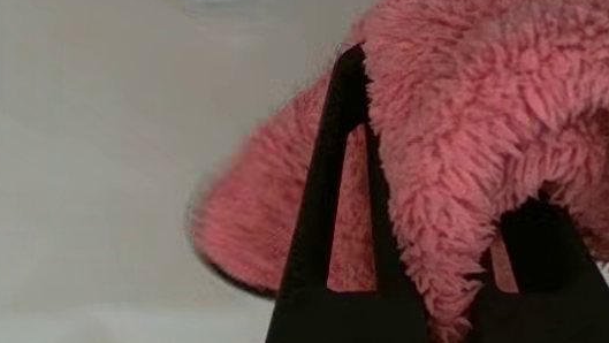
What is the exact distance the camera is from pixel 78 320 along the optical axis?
338 mm

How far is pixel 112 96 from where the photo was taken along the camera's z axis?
1.203 feet

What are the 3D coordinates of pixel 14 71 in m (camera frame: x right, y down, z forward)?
(-0.146, -0.051, 0.382)

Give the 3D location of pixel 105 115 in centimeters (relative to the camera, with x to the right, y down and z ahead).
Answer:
(-9.6, -2.8, 36.4)

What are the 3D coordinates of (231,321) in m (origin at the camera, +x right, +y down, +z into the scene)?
(-0.030, 0.063, 0.325)

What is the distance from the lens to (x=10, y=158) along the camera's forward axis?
36.8 centimetres

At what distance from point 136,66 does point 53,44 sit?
0.162 ft

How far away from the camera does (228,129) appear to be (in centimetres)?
34.7

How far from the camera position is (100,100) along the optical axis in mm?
367

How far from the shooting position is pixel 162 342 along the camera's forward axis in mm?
329

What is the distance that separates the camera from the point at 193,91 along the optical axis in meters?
0.36

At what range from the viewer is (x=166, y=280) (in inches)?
13.22

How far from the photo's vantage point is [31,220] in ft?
1.17
